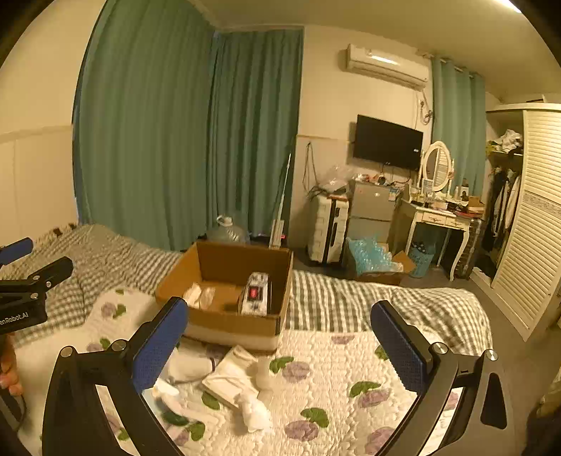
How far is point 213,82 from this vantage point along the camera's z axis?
72.58 inches

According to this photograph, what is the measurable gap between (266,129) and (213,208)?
1008 millimetres

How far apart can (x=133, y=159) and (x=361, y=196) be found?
5.651 ft

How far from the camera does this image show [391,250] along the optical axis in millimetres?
2058

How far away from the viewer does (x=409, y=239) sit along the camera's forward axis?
5.707 ft

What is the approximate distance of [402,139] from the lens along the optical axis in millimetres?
1779

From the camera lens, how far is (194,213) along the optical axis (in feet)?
6.690

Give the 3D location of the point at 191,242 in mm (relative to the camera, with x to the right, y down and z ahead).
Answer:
(-885, 142, 2066)

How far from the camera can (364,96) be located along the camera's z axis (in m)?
1.769

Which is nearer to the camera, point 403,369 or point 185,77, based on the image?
point 403,369

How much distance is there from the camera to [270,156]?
2.154 m

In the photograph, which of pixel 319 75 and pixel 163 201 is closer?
pixel 163 201

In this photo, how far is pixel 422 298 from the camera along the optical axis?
0.476m

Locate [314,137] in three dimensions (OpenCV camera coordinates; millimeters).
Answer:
(331, -879, 1986)

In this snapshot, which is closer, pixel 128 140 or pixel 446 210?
pixel 128 140

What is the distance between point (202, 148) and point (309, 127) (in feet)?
3.542

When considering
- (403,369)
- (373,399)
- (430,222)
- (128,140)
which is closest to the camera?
(403,369)

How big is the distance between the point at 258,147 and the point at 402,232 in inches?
65.13

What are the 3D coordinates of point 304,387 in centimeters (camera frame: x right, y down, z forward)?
(3.9, 25.5, 28.2)

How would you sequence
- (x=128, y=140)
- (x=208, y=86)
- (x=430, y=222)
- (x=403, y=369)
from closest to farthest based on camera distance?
(x=403, y=369) → (x=128, y=140) → (x=430, y=222) → (x=208, y=86)

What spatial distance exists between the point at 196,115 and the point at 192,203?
85.3 centimetres

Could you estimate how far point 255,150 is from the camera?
2.127 metres

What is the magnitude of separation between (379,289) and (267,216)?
1.864 meters
